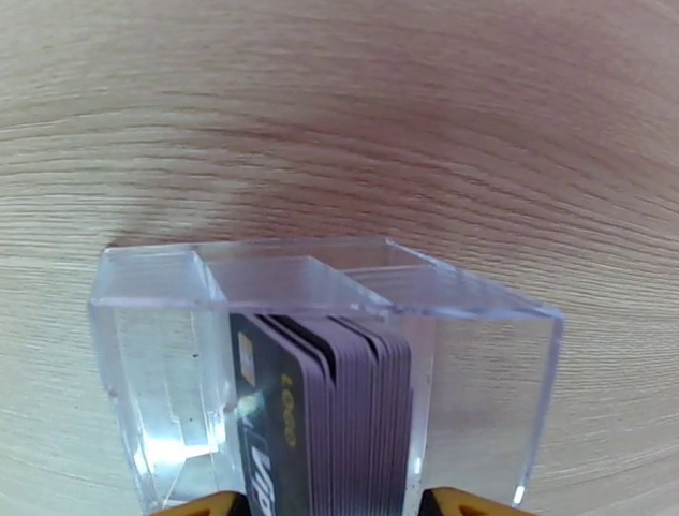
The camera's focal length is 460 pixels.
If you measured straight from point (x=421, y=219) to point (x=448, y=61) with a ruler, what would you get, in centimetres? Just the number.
5.1
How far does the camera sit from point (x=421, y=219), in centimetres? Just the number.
13.9
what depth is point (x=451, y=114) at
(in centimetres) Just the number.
13.2
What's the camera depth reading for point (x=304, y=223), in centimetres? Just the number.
13.6
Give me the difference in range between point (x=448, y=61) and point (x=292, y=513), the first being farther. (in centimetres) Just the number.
4.2
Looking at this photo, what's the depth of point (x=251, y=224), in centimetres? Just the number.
13.4
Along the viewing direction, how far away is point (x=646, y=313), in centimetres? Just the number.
15.5
